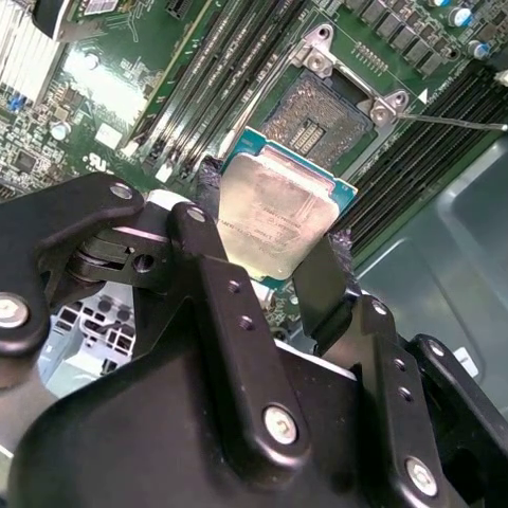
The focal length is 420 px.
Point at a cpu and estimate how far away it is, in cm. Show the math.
Pixel: (277, 218)
Edge pixels: (221, 184), (318, 241)
Size in the image = √((318 - 221)² + (241 - 184)²) = 113 px
Real size ≈ 4.0 cm
Distance = focal length × real size / size in the image = 420 × 4.0 / 113 = 14.9 cm
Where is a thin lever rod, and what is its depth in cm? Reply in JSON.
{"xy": [457, 122], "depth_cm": 23.3}
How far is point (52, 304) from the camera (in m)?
0.093
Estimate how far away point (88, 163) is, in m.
0.259
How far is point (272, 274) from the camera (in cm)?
16.0
